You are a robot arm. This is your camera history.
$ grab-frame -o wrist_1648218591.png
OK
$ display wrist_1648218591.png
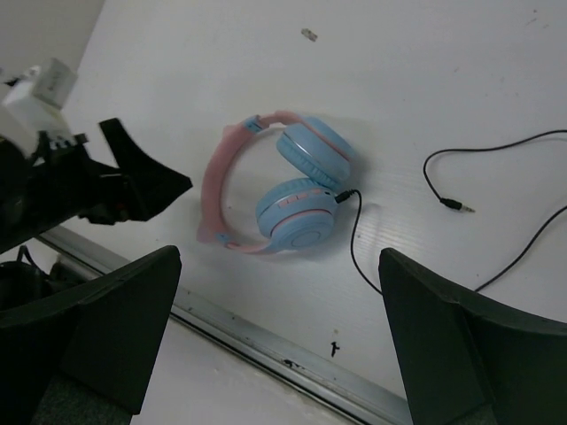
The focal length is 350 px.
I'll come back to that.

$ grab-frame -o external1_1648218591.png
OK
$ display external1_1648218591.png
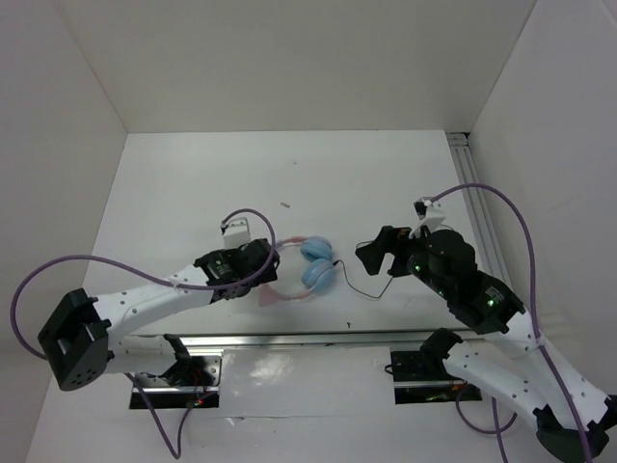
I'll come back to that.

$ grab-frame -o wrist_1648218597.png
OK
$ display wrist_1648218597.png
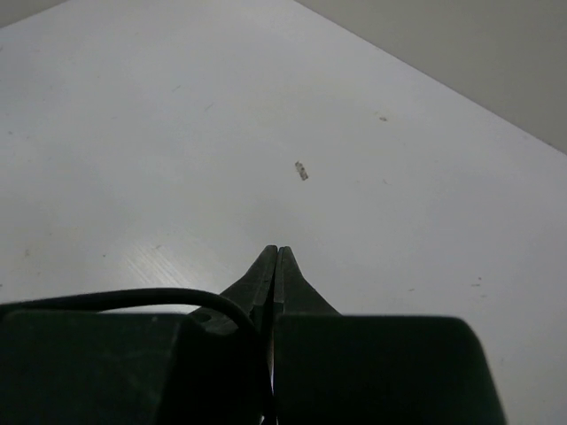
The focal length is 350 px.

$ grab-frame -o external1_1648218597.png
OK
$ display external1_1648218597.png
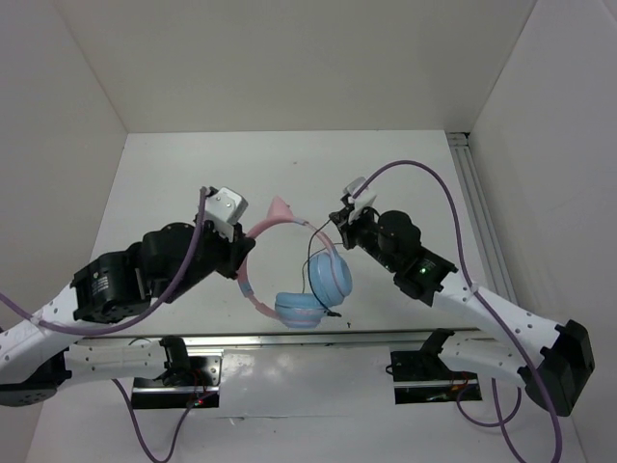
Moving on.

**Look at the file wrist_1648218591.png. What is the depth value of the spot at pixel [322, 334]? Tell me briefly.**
37.7cm from the camera.

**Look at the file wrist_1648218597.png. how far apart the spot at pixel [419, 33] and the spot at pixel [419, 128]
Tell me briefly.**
16.7cm or so.

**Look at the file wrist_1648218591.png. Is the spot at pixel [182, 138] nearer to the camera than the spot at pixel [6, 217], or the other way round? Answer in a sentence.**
The spot at pixel [6, 217] is closer to the camera.

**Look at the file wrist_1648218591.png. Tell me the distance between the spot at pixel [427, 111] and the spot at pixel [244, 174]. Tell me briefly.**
Best guess: 23.9cm.

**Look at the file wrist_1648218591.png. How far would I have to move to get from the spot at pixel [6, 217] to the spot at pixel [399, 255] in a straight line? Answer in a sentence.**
They're about 27.4cm apart.

